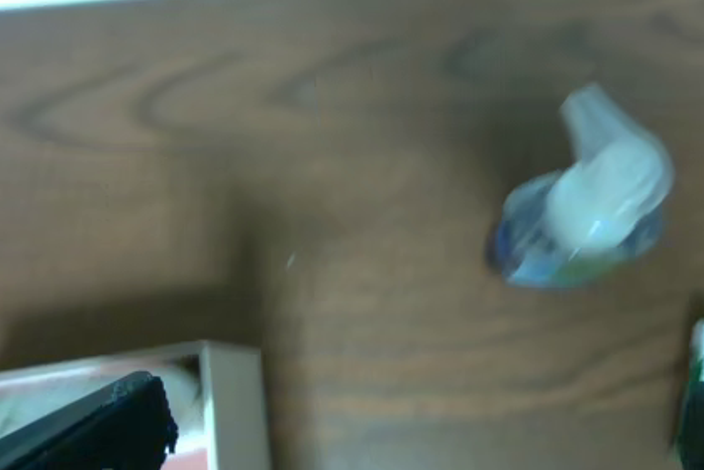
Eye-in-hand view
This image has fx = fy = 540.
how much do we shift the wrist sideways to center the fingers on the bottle 3.0 in to the right
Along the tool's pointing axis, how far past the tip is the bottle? 6.2 in
